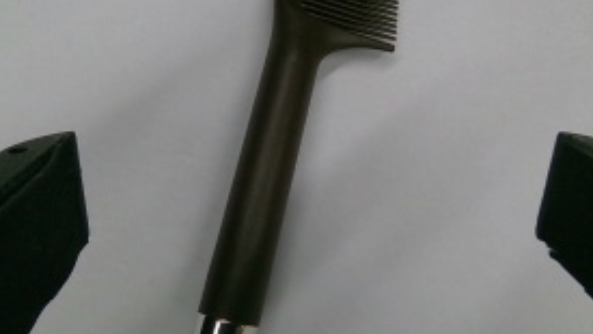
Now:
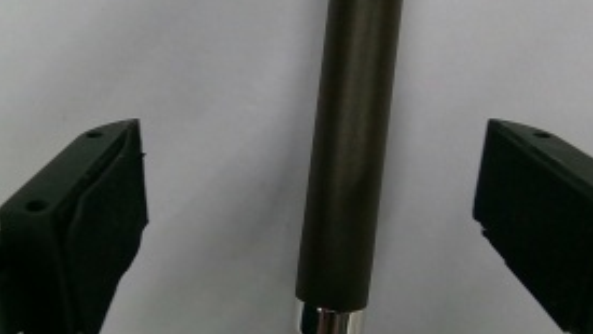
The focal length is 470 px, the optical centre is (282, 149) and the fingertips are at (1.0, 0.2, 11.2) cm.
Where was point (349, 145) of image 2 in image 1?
[261, 185]
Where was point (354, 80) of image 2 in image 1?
[270, 139]
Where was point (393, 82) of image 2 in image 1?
[299, 147]
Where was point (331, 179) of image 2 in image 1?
[242, 210]
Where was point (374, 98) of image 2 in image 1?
[283, 154]
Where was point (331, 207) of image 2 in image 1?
[239, 235]
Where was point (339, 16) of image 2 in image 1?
[264, 94]
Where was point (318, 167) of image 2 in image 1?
[233, 201]
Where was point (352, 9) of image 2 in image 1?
[274, 90]
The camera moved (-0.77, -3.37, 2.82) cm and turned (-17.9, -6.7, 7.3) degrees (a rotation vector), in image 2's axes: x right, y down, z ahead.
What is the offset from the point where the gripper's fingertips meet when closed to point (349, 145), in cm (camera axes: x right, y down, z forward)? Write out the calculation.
Same point in image 1: (261, 185)
Lens distortion: small
Without the rotation = (261, 185) rotated by (17.9, 6.7, -7.3) degrees = (312, 35)
Disparity in y = 35 − 145 = -110 px
Pixels from centre = 35 − 149 = -114 px
Depth = (focal length × move down − pixels from centre × move ahead) ÷ disparity = (470 × (-3.37) − (-114) × 2.82) ÷ (-110) = (-1583.9 − (-321.48)) ÷ (-110) = -1262.42 ÷ (-110) = 11.5 cm
Right of the camera = (x − centre x) × depth ÷ focal length = (349 − 282) × 11.5 ÷ 470 = 1.6 cm
Down from the camera = (y − centre y) × depth ÷ focal length = (145 − 149) × 11.5 ÷ 470 = -0.1 cm
Offset = (right, down, depth) − fingertips = (1.6, -0.1, 11.5) − (1.0, 0.2, 11.2) = (0.6, -0.3, 0.3) cm
Between the fingers? yes
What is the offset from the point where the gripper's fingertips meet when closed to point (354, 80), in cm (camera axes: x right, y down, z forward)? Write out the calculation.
Same point in image 1: (270, 139)
Lens distortion: small
Without the rotation = (270, 139) rotated by (17.9, 6.7, -7.3) degrees = (315, -16)
Disparity in y = -16 − 80 = -96 px
Pixels from centre = -16 − 149 = -165 px
Depth = (focal length × move down − pixels from centre × move ahead) ÷ disparity = (470 × (-3.37) − (-165) × 2.82) ÷ (-96) = (-1583.9 − (-465.3)) ÷ (-96) = -1118.6 ÷ (-96) = 11.7 cm
Right of the camera = (x − centre x) × depth ÷ focal length = (354 − 282) × 11.7 ÷ 470 = 1.8 cm
Down from the camera = (y − centre y) × depth ÷ focal length = (80 − 149) × 11.7 ÷ 470 = -1.7 cm
Offset = (right, down, depth) − fingertips = (1.8, -1.7, 11.7) − (1.0, 0.2, 11.2) = (0.8, -1.9, 0.5) cm
Between the fingers? maybe
